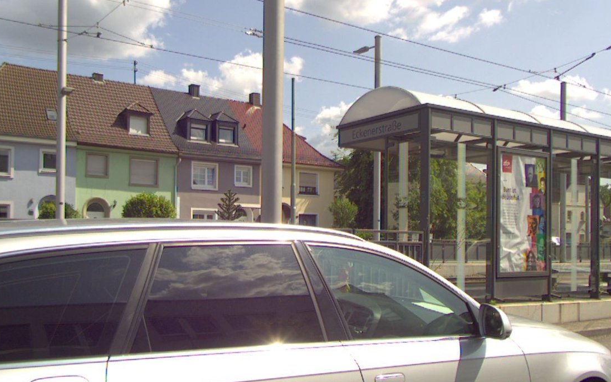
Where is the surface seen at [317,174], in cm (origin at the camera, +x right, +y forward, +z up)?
(76, 4034, 116)

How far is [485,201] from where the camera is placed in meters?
8.46

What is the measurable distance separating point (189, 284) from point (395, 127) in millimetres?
5618

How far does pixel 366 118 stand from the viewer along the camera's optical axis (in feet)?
27.9

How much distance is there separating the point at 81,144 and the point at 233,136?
1076 cm

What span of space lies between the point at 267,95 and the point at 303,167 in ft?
109

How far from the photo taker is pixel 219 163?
3534 centimetres

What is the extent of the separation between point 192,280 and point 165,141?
103 ft

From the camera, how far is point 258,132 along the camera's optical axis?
635 cm

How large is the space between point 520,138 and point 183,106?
31087 millimetres

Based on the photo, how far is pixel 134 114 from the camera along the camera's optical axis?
33086mm

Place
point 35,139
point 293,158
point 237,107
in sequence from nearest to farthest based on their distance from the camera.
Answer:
point 35,139, point 293,158, point 237,107

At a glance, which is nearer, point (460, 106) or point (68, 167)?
point (460, 106)

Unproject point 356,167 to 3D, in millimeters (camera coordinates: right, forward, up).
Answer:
(3473, 39981, 1570)

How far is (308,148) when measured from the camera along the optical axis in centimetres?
4099

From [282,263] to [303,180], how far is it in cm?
3746

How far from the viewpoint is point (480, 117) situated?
8.41m

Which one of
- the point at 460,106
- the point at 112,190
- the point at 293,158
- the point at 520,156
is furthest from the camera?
the point at 293,158

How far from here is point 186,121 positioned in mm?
35182

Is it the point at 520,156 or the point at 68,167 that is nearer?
the point at 520,156

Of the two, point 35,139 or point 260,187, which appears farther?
point 35,139

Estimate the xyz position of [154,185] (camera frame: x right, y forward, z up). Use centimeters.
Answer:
(-917, 3234, 37)

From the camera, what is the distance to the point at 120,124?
32405 millimetres
